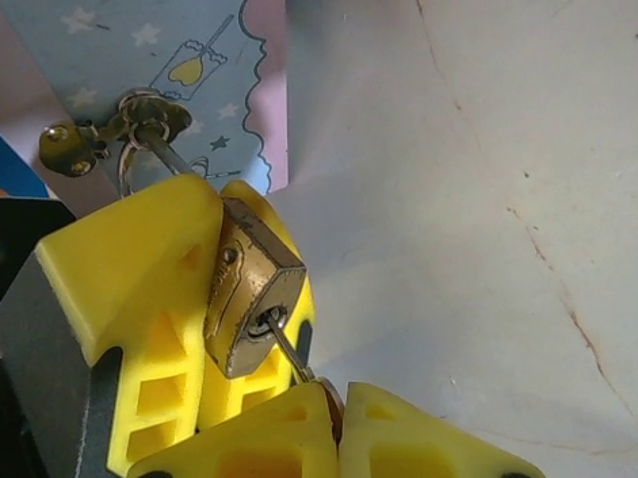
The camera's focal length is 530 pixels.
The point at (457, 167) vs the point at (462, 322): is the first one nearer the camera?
yes

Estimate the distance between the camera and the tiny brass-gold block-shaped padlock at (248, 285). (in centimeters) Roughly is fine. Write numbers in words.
ten centimetres

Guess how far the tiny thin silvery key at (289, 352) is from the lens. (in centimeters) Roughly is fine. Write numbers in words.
eleven centimetres

